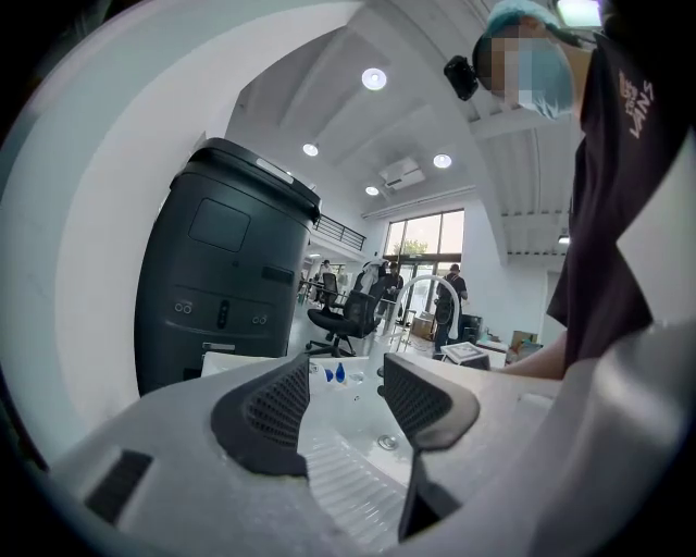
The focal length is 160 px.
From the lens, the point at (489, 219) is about 7.0 feet away.
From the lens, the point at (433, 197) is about 15.8 feet away.
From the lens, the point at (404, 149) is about 13.1 feet away.
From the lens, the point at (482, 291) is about 12.0 feet away.
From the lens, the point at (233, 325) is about 1.4 feet away.
